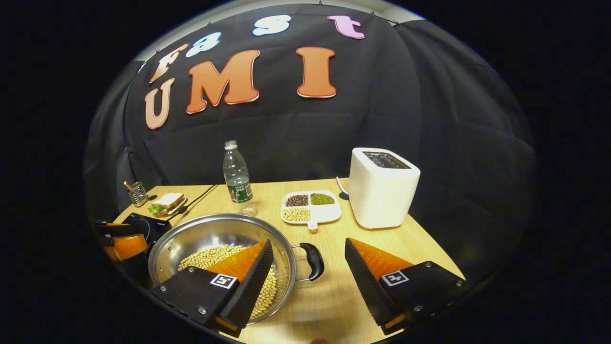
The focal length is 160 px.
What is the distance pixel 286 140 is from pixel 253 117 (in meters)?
0.169

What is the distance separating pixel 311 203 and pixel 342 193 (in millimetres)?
107

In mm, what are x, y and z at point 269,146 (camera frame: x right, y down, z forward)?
(-147, -131, 585)

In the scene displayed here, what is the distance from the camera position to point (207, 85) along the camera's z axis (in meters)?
0.433

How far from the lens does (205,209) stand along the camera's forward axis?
400 millimetres

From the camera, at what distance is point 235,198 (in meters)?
0.337

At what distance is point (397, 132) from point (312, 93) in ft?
1.352

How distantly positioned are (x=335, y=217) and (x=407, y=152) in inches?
21.86

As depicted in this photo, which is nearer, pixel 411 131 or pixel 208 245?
pixel 208 245

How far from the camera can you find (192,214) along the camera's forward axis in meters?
0.364

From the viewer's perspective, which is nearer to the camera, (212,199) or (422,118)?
(212,199)

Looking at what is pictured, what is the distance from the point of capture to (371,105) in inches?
20.74

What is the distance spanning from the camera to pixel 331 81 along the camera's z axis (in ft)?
1.583

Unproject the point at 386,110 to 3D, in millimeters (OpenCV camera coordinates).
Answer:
(341, -314, 534)

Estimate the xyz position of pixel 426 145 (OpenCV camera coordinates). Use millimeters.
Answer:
(576, -167, 553)

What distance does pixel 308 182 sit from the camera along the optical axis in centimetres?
54.1

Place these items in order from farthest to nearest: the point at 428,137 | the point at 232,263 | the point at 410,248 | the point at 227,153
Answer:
the point at 428,137, the point at 227,153, the point at 410,248, the point at 232,263

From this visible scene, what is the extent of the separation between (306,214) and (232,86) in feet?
1.959

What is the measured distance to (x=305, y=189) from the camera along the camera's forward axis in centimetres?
49.5

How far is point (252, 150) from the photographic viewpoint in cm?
58.7

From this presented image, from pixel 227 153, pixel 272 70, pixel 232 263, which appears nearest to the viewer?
pixel 232 263

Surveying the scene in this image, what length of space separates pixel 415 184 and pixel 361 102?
45.4 centimetres

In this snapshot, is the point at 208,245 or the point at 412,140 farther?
the point at 412,140
